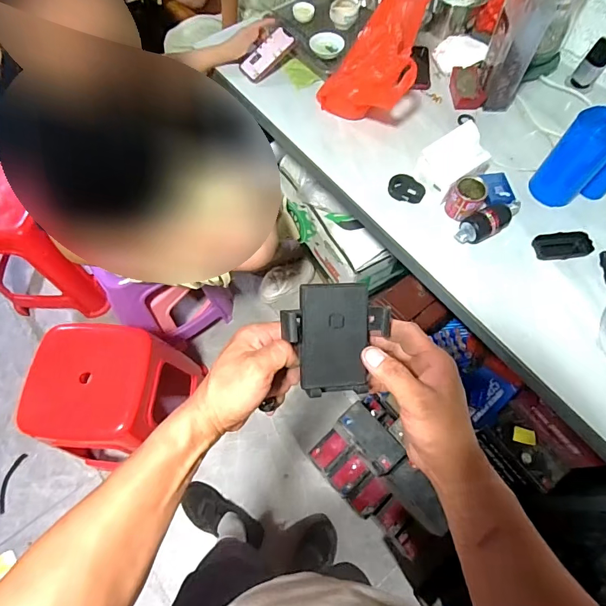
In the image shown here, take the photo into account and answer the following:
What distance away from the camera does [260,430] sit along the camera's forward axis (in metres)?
1.385

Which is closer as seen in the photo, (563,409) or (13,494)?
(563,409)

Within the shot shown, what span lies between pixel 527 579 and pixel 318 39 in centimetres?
112.3

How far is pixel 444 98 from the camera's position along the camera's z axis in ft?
3.326

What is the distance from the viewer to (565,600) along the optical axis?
12.10 inches

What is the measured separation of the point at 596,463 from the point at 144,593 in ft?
4.070

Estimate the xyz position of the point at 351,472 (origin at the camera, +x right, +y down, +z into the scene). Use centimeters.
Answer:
(14.0, 49.0, 117.3)

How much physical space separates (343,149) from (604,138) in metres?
0.499

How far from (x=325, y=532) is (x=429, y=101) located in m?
1.236

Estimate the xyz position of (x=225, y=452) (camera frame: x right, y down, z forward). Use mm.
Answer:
(-261, 500, 1363)

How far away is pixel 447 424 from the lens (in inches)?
13.27

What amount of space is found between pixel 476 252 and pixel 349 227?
0.428 meters

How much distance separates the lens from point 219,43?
1036 millimetres

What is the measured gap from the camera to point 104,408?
3.247 ft

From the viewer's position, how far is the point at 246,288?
1.600 meters

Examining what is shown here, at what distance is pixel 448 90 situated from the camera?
3.331ft

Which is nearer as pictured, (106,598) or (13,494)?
(106,598)

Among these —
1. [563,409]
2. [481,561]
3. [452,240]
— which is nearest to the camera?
[481,561]

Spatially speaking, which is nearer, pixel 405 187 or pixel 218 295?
pixel 405 187

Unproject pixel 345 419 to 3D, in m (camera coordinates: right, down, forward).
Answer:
(0.113, 0.310, 1.084)

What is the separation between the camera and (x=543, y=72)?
1.082 metres

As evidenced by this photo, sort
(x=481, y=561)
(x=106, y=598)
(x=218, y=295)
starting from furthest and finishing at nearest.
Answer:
1. (x=218, y=295)
2. (x=481, y=561)
3. (x=106, y=598)

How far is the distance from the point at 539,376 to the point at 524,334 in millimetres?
78
